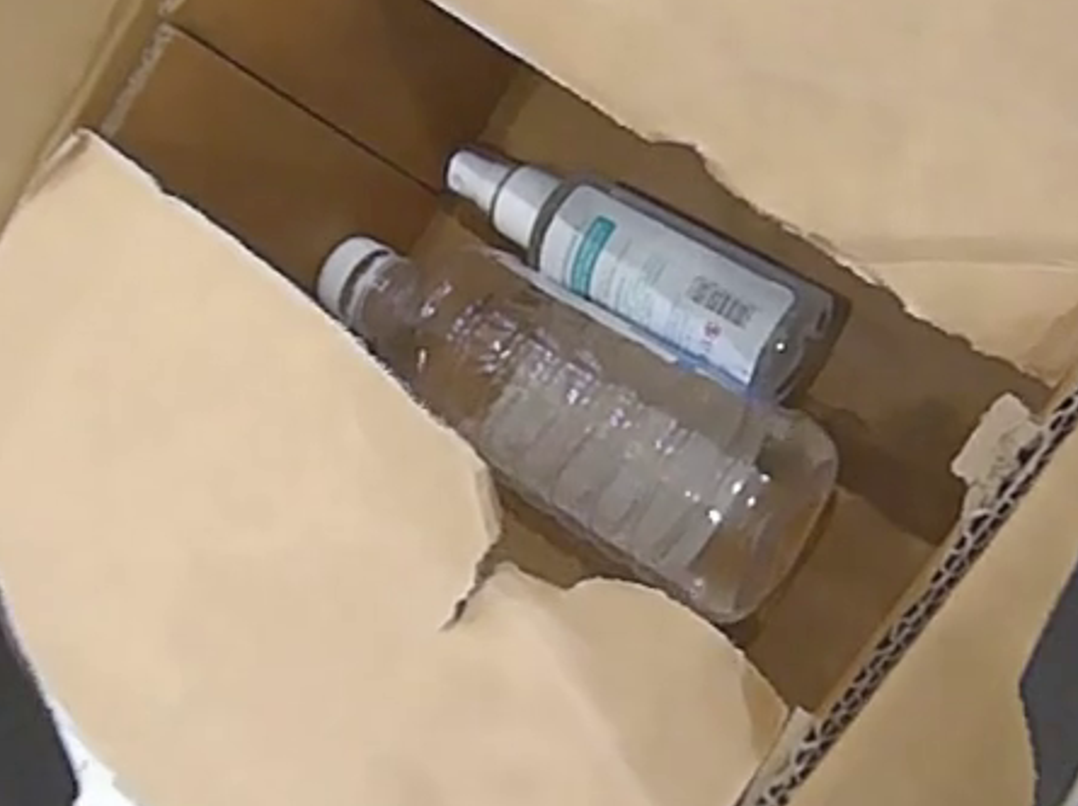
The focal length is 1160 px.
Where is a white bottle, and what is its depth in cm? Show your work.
Pixel: (616, 248)
Endpoints: (606, 311), (661, 205)
Size in pixels = sqrt((661 - 606)**2 + (311 - 205)**2) = 119 px
Real size ~ 3.8 cm
Depth = focal length * real size / size in pixels = 1160 * 3.8 / 119 = 37.0 cm
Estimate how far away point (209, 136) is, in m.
0.335
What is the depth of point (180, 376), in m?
0.271
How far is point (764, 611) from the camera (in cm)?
35.6
